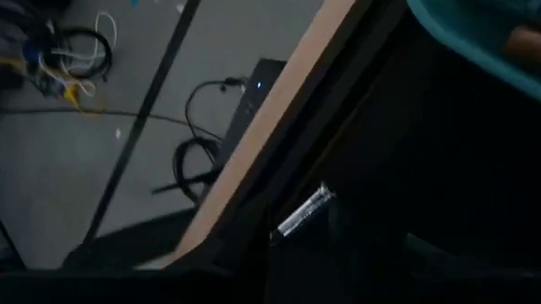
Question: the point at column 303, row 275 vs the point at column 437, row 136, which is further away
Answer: The point at column 303, row 275.

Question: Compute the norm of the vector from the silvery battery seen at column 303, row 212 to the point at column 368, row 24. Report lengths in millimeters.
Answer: 84 millimetres.

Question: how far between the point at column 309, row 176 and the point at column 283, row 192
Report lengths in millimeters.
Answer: 15 millimetres.

